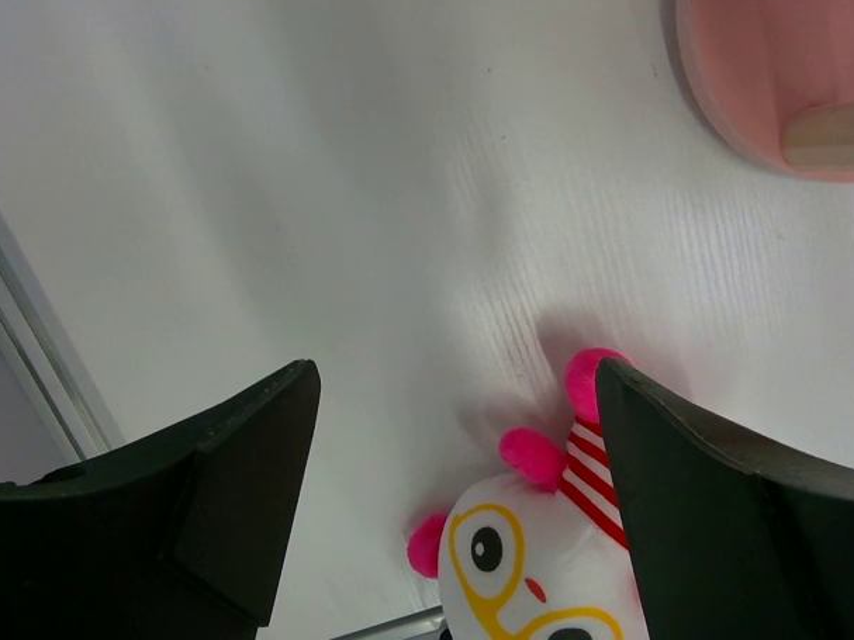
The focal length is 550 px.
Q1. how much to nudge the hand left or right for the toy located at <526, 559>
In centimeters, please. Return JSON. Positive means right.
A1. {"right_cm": 3.5}

